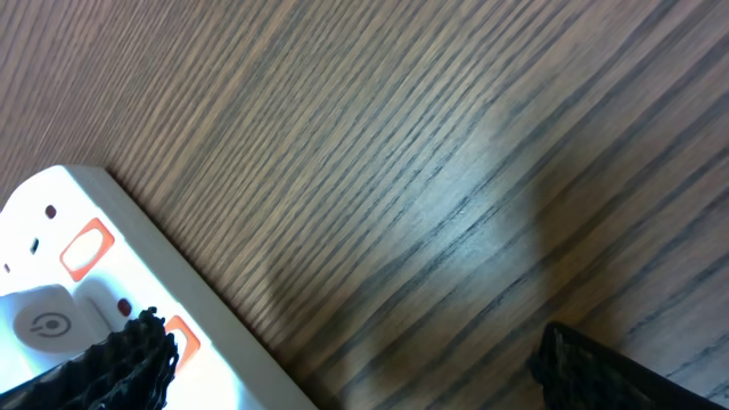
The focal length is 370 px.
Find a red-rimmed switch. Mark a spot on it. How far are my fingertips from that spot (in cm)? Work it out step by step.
Where the fingertips would meet: pixel (360, 339), depth ≈ 9.5 cm
Red-rimmed switch: pixel (92, 243), depth ≈ 13.9 cm
Ahead = object depth − fingertip depth = 13.9 − 9.5 = 4.4 cm
Right of the fingertips ≈ -10.1 cm
Down from the fingertips ≈ -2.0 cm
Total distance = √(ahead² + right² + down²) = √(4.4² + (-10.1)² + (-2.0)²) = 11.2 cm
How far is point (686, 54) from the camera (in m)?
0.088
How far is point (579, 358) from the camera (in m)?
0.079
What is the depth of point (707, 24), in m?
0.087
